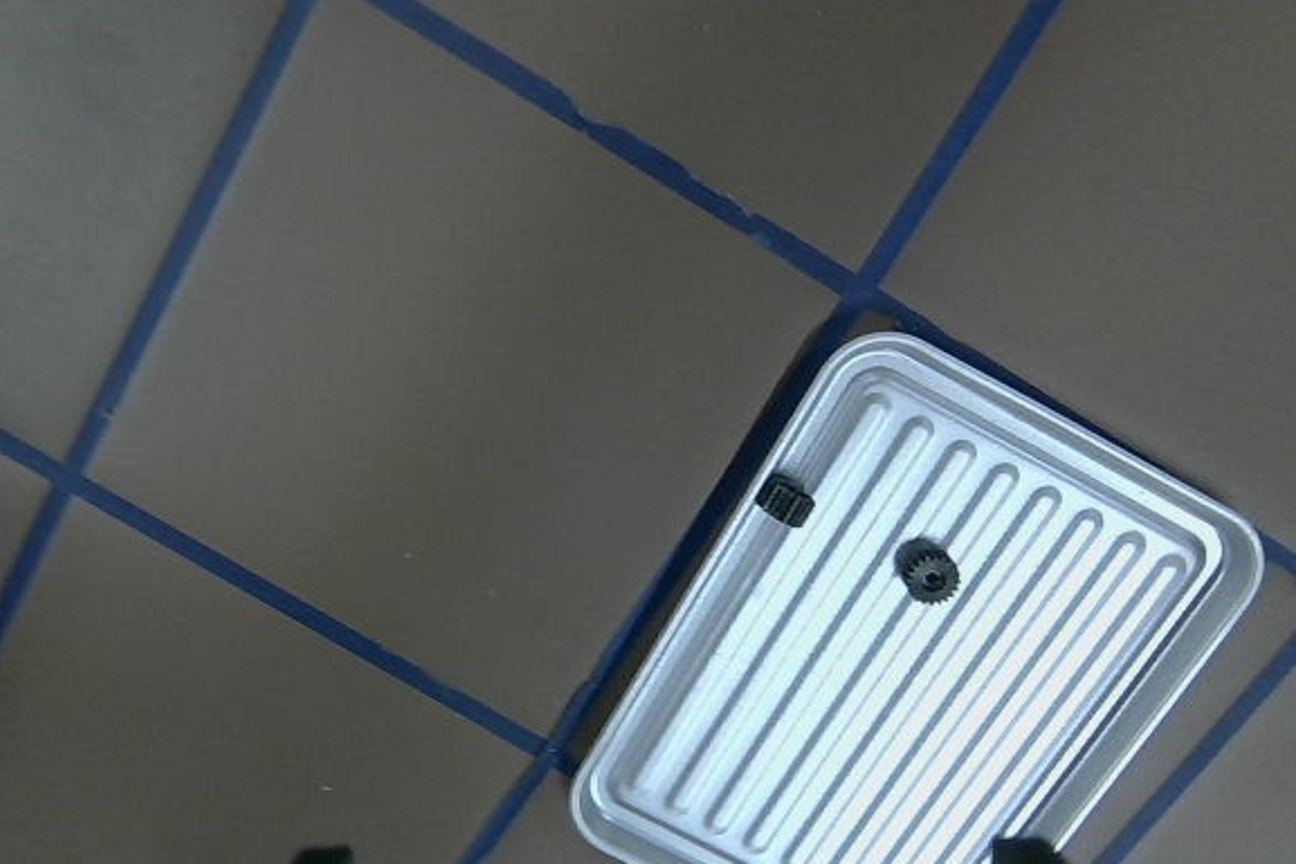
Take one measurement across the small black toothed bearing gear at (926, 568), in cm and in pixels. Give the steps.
Real size: about 2.7 cm
Endpoints: (912, 542), (944, 601)
Size in the image = sqrt((944 - 912)^2 + (601 - 542)^2) = 67 px
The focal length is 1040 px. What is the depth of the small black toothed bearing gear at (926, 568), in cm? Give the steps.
Depth = focal length * real size / size in the image = 1040 * 2.7 / 67 = 41.9 cm
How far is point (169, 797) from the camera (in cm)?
48.6
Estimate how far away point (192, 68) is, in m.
0.402
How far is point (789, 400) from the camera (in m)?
0.419
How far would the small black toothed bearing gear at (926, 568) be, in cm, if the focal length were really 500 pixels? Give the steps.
Depth = focal length * real size / size in the image = 500 * 2.7 / 67 = 20.1 cm
